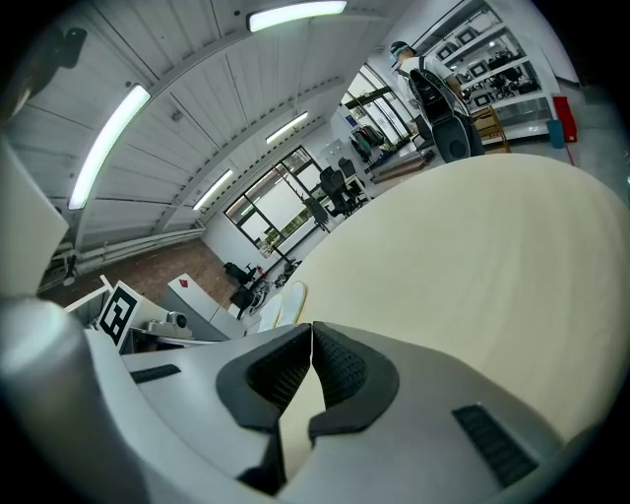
Prompt: From the camera, how far is the spot at [341, 159]?
Response: around 2.97 m

Prompt: Tell me the distance from the viewpoint to the spot at [237, 262].
Response: around 4.74 m

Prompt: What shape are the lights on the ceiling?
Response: Long and narrow

Prompt: How far off is the spot at [212, 157] from whoever took this picture?
Response: around 2.34 m

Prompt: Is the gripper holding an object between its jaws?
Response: No, there is nothing held between its jaws.

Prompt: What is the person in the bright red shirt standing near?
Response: The shirt is white, not red; they're near the shelves

Prompt: how far away is the spot at [292, 296] from the camera in this shot
Response: around 0.51 m

